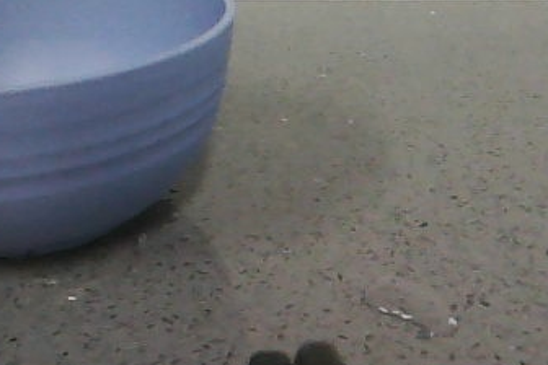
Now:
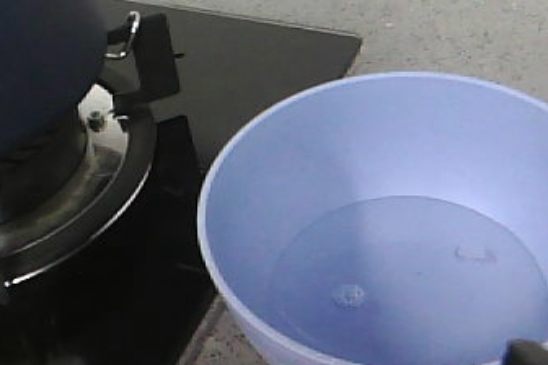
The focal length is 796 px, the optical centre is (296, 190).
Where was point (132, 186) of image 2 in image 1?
out of view
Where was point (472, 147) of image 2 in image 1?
[98, 30]
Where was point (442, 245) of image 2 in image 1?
hidden
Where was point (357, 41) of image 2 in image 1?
out of view
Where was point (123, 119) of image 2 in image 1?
out of view
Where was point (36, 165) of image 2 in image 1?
out of view
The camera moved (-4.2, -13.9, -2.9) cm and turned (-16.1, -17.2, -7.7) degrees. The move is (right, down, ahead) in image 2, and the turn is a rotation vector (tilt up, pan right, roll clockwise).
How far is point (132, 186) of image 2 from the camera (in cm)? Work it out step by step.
Match in image 1: out of view, so can't triangulate
Estimated depth ~ 38.2 cm
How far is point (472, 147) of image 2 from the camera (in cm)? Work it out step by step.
Match in image 1: (98, 30)
Lens distortion: small
With the camera's turn undone = (98, 30) rotated by (16.1, 17.2, 7.7) degrees = (375, -228)
Shift in y = -228 - 147 = -375 px
Pixels from centre = -228 - 190 = -418 px
Depth = (focal length * move down - pixels from centre * move ahead) / shift = (796 * (-13.9) - (-418) * (-2.9)) / (-375) = (-11064.4 - 1212.2) / (-375) = -12276.6 / (-375) = 32.7 cm
